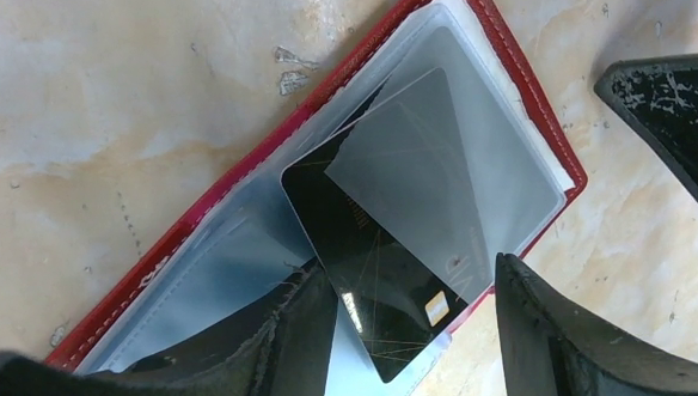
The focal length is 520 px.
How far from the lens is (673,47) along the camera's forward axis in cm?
18.4

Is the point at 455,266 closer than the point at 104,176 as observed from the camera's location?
No

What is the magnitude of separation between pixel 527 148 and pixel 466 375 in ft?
0.330

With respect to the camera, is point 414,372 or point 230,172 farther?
point 414,372

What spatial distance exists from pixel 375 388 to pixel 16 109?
0.123 m

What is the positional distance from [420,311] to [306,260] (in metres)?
0.040

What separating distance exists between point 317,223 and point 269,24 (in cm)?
5.0

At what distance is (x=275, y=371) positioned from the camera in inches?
3.44

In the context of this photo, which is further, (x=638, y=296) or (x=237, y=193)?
(x=638, y=296)

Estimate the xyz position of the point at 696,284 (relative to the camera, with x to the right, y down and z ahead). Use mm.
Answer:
(188, 47, 257)

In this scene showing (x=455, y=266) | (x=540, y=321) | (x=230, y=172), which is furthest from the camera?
(x=455, y=266)

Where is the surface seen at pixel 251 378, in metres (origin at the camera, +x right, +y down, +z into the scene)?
(-0.014, 0.026, 0.076)

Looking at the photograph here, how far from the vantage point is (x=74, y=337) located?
138mm

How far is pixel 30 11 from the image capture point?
11.1cm

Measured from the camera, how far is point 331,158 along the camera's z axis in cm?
12.5

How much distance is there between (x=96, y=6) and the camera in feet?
0.375

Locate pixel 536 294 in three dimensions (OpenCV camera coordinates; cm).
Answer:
(4.0, 2.1, 10.5)

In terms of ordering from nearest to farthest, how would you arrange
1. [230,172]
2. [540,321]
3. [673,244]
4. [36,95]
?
[540,321], [36,95], [230,172], [673,244]

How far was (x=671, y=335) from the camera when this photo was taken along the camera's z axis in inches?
10.48

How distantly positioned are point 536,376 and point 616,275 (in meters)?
0.156

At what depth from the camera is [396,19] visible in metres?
0.138

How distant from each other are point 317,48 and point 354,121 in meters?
0.023

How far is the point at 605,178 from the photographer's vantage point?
0.196 m
